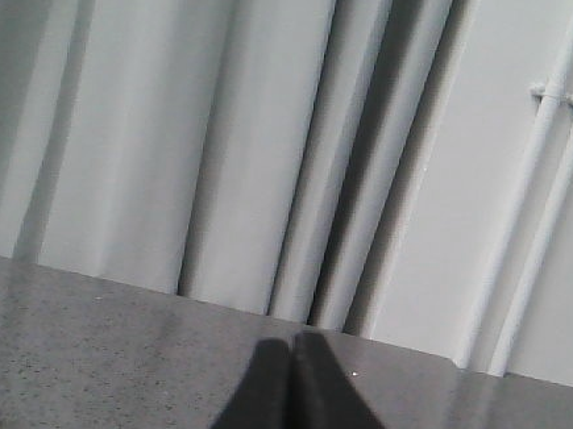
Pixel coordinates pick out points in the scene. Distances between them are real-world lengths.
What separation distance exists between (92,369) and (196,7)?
1.290 ft

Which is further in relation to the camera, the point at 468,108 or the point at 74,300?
the point at 468,108

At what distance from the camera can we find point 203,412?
505mm

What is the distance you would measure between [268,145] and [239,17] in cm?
14.8

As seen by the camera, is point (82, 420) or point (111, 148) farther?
point (111, 148)

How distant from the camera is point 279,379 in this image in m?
0.096

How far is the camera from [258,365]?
0.331ft

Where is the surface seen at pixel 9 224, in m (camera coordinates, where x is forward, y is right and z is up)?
(0.738, -0.312, -0.011)

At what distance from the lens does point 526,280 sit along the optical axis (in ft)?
2.593

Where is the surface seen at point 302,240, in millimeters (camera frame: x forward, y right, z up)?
(769, 19, -31)

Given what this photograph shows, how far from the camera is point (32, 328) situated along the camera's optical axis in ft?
1.863

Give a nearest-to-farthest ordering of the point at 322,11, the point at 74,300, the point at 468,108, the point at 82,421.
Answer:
the point at 82,421
the point at 74,300
the point at 322,11
the point at 468,108

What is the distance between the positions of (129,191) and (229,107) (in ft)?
0.493

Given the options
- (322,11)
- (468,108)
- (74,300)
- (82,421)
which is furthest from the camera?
(468,108)

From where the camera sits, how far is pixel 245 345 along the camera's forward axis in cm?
66.6

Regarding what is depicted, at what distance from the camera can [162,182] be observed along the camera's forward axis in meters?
0.730

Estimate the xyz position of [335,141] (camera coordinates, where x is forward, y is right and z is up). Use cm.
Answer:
(75.1, 5.7, 8.6)

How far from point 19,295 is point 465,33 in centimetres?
56.1

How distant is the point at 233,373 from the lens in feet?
1.939

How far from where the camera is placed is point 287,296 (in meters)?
0.779

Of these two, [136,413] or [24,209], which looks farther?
[24,209]

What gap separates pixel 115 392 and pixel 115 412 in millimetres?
30

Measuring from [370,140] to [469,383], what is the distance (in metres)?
0.305
